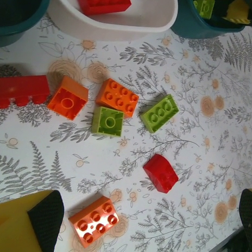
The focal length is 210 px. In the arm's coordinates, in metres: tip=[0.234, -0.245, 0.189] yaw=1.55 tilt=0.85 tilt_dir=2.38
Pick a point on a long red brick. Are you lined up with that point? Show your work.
Long red brick: pixel (9, 90)
Spot straight below the gripper: (53, 171)
Error right in the image ≈ -0.048 m
Error up in the image ≈ 0.076 m
Image right, in the arm's axes = (cos(yaw), sin(yaw)) = (cos(1.55), sin(1.55)) = (0.021, 1.000)
Image up, in the arm's axes = (-sin(yaw), cos(yaw)) = (-1.000, 0.021)
Move = error right * image right + error up * image up = -0.048 * (0.021, 1.000) + 0.076 * (-1.000, 0.021) = (-0.077, -0.046) m
Goal = tip + move = (0.234, -0.245) + (-0.077, -0.046) = (0.157, -0.291) m
Length of the move = sqrt((-0.077)^2 + (-0.046)^2) = 0.090 m
Lined up (within 0.02 m)? 0.090 >= 0.02, so no
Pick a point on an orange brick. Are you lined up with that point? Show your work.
Orange brick: pixel (94, 221)
Spot straight below the gripper: (53, 171)
Error right in the image ≈ 0.040 m
Error up in the image ≈ -0.055 m
Image right, in the arm's axes = (cos(yaw), sin(yaw)) = (cos(1.55), sin(1.55)) = (0.021, 1.000)
Image up, in the arm's axes = (-sin(yaw), cos(yaw)) = (-1.000, 0.021)
Move = error right * image right + error up * image up = 0.040 * (0.021, 1.000) + (-0.055) * (-1.000, 0.021) = (0.056, 0.039) m
Goal = tip + move = (0.234, -0.245) + (0.056, 0.039) = (0.290, -0.206) m
Length of the move = sqrt(0.056^2 + 0.039^2) = 0.068 m
Lined up (within 0.02 m)? 0.068 >= 0.02, so no
